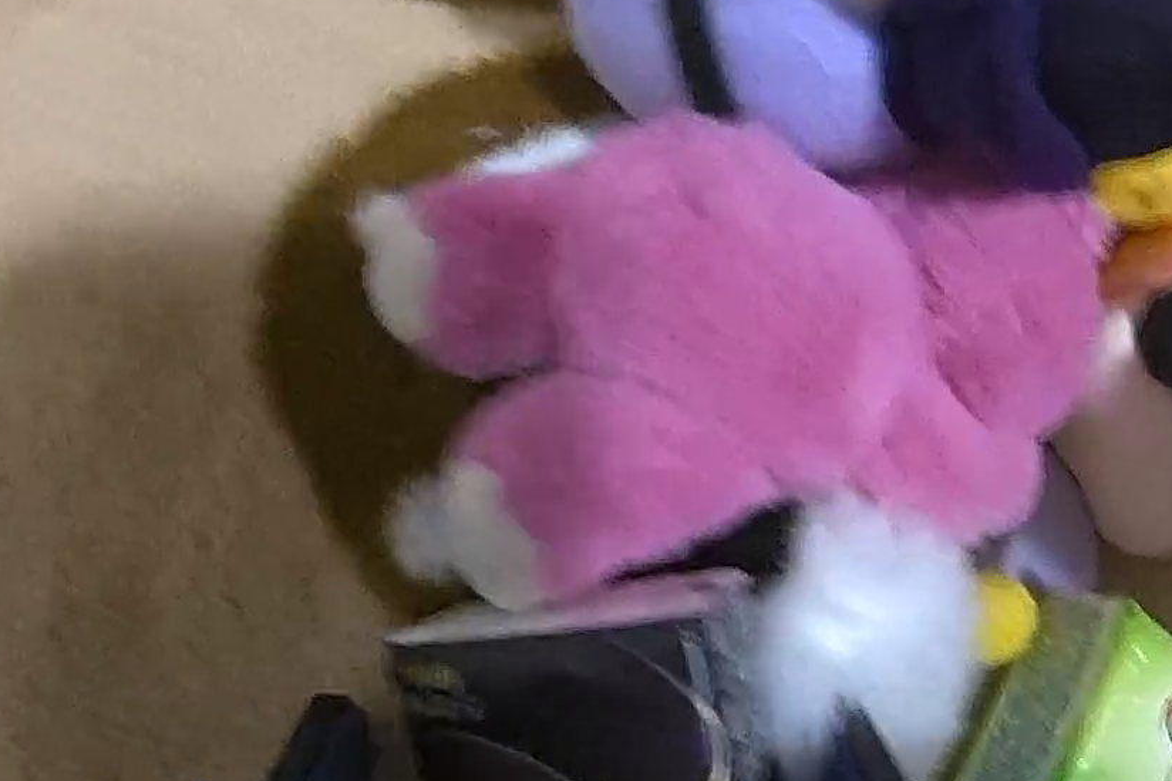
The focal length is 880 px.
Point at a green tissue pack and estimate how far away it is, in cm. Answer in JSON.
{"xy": [1093, 761], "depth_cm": 12.0}
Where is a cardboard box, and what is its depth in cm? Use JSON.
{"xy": [595, 774], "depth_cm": 9.9}
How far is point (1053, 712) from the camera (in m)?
0.13
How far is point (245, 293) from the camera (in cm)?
13.0
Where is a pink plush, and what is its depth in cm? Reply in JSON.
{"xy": [728, 330], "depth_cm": 10.5}
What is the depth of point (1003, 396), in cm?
11.9
